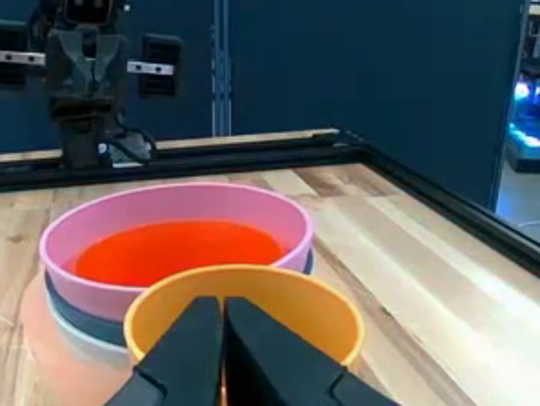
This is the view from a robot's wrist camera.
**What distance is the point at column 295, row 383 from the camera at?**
About 2.9 inches

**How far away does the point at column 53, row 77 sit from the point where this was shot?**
About 20.5 inches

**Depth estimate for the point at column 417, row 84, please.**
About 66.8 inches

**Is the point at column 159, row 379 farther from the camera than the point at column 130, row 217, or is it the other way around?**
The point at column 130, row 217

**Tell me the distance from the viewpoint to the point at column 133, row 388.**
About 2.7 inches

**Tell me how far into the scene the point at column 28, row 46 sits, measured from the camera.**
About 20.9 inches

